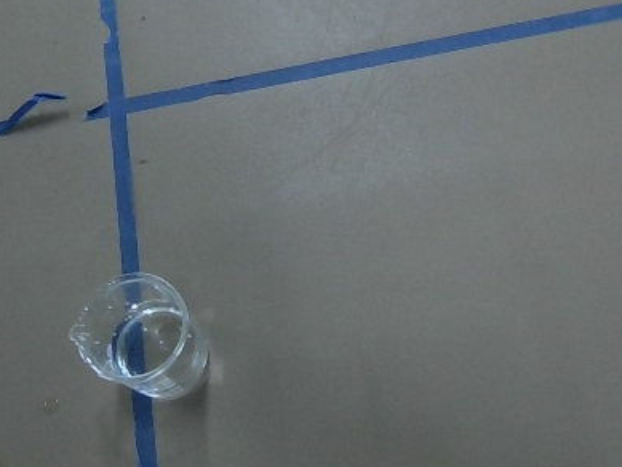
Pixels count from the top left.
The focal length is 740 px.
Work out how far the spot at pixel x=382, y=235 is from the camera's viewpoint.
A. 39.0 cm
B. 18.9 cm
A.
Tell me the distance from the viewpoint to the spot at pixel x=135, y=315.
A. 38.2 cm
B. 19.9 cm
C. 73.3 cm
A.
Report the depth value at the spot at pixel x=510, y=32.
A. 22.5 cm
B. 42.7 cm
B.
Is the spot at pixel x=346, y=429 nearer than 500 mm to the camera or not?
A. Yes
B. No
A.
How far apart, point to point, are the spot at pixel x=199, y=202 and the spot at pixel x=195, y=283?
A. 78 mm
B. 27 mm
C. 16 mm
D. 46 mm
D.
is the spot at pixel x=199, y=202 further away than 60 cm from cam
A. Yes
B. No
B.
